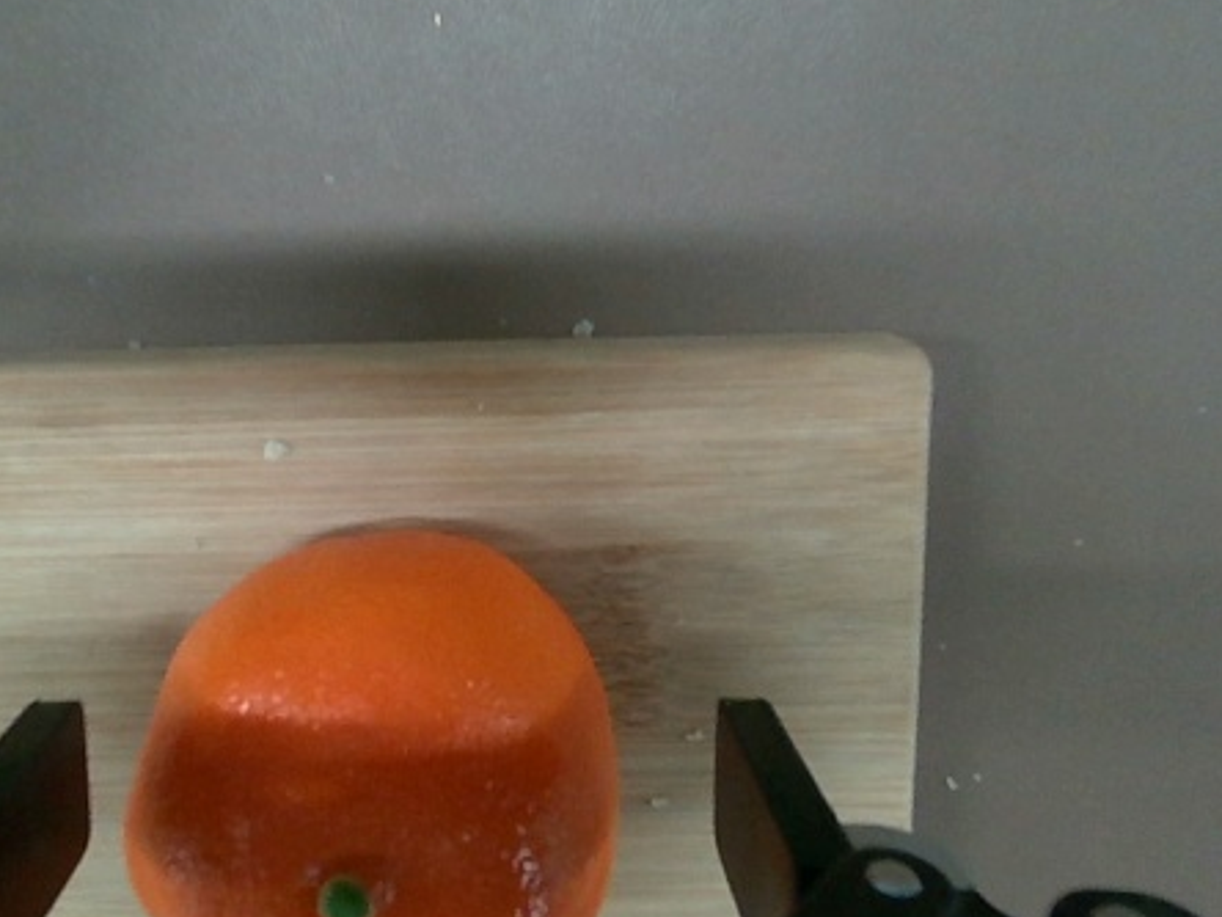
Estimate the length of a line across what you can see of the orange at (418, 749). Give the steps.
Physical span: about 6.8 cm
Opposite edges: (147, 749), (615, 749)
Span in the image = 615 - 147 = 468 px
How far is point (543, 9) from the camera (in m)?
0.189
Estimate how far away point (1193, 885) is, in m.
0.216
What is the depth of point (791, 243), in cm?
19.5
